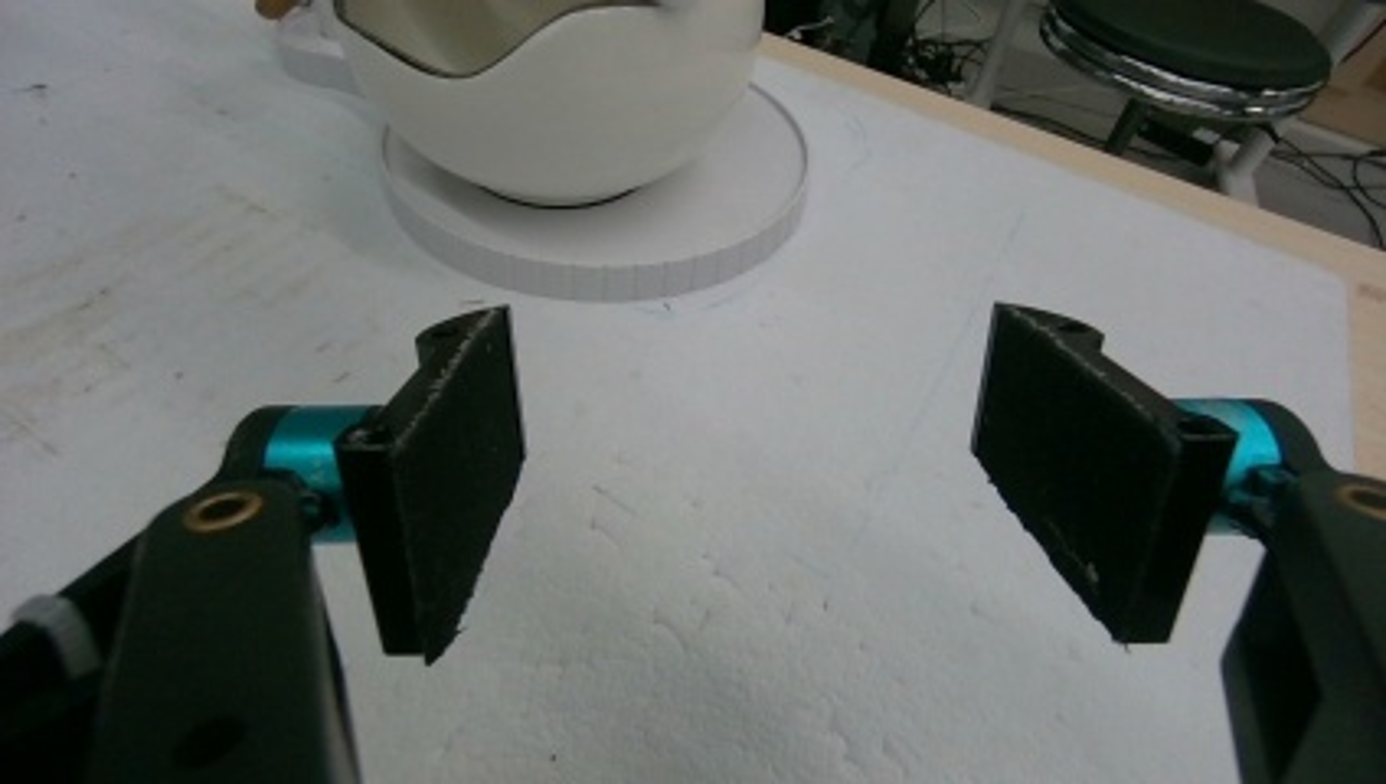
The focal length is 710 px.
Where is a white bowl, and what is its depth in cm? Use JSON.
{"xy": [560, 96], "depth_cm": 18.9}
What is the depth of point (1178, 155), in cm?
174.1
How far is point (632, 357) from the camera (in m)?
0.222
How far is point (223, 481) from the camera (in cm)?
7.7
